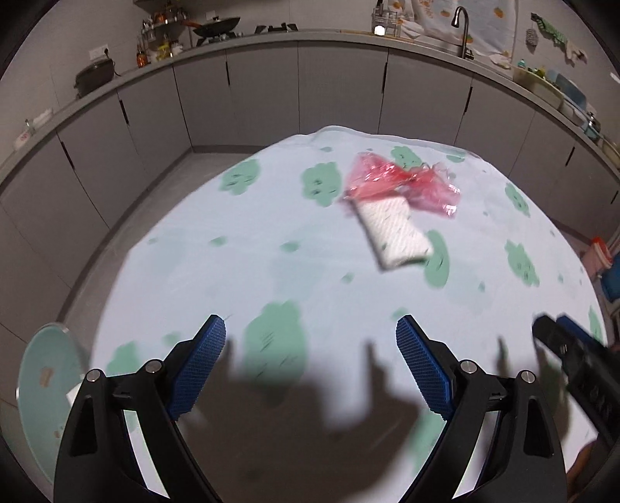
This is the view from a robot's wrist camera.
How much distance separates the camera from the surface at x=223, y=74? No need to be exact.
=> About 972 mm.
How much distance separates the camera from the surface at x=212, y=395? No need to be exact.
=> About 122 mm.
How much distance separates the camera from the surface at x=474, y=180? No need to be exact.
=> About 264 mm.
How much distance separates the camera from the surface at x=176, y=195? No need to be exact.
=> About 1190 mm.
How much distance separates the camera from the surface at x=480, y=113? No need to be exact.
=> About 799 mm.
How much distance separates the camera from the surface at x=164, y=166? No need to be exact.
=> About 1225 mm.
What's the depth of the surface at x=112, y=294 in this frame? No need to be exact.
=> Approximately 157 mm.
